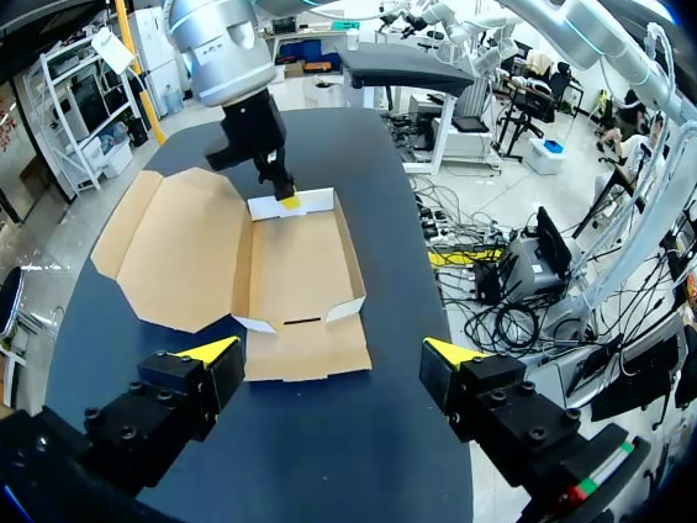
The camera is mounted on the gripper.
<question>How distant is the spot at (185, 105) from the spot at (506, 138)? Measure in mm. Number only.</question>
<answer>4490</answer>
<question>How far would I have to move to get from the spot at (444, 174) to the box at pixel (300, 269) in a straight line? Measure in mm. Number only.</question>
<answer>1716</answer>
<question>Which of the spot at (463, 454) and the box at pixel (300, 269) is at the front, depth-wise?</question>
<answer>spot at (463, 454)</answer>
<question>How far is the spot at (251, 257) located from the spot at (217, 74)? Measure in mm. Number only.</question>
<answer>247</answer>
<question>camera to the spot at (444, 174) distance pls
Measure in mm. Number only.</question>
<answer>1740</answer>
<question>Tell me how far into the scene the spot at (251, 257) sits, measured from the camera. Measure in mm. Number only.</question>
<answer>354</answer>
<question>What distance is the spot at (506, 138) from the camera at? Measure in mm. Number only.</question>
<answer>2118</answer>
